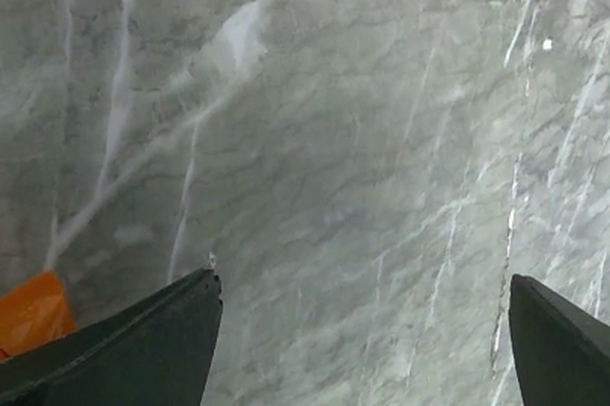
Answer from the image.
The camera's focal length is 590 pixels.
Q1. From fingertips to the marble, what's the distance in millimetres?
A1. 65

